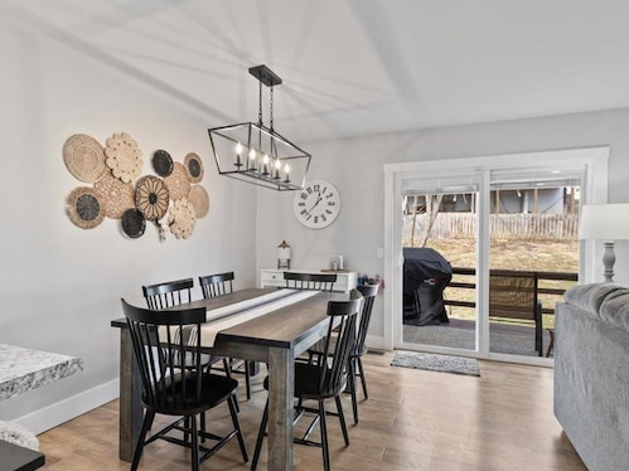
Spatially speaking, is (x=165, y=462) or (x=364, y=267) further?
(x=364, y=267)

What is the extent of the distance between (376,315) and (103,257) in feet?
9.65

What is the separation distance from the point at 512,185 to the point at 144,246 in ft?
12.0

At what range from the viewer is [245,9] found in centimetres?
206

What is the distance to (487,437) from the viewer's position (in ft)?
8.22

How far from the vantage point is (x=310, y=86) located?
309 cm

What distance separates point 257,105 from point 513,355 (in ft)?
11.7

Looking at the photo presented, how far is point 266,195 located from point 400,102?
2140 millimetres

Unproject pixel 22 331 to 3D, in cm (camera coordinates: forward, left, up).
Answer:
(227, 181, -60)

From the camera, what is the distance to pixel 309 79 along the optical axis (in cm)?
297

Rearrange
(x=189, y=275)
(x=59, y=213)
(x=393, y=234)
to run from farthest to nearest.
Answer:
(x=393, y=234), (x=189, y=275), (x=59, y=213)

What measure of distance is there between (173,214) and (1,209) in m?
1.41

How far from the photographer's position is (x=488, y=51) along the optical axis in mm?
2587

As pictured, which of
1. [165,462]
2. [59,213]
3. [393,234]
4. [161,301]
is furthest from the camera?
[393,234]

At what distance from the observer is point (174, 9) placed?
2049 millimetres

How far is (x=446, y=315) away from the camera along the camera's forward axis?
4.39 meters

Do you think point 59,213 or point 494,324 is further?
point 494,324

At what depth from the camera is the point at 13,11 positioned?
2095 mm

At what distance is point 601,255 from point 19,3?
4.86 meters

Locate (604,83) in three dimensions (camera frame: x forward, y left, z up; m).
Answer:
(3.14, -2.26, 1.19)

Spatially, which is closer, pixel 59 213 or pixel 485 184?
pixel 59 213

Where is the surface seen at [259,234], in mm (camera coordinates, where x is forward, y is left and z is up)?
(4992, 740, 7)

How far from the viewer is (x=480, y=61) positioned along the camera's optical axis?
2.73 m
